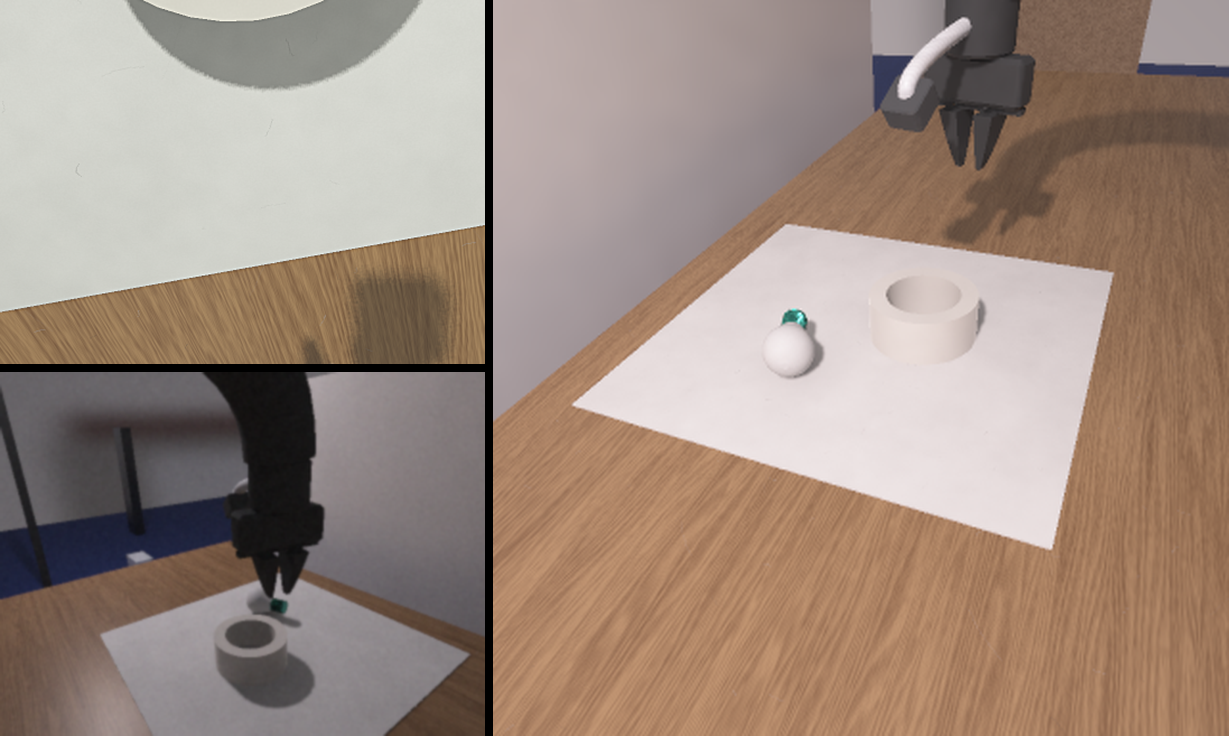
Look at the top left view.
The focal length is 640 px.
(1) What's the distance to the surface at column 277, row 156 from the camera position? Report lengths in mm. A rough figure will do.
Solution: 274 millimetres
(2) Work out how far the surface at column 457, row 251 is from the camera's viewpoint. Report lengths in mm. A rough figure will do.
Solution: 311 millimetres
(3) What is the distance between the camera and the surface at column 77, row 268? Report lengths in mm. A rough figure will do.
Solution: 311 millimetres
(4) does the surface at column 294, row 295 sit further than 190 millimetres away from the lens
(Y/N)
Solution: Y
(5) Quick sanity check: the surface at column 479, row 242 more than 770 millimetres out from the camera? (Y/N)
Solution: N
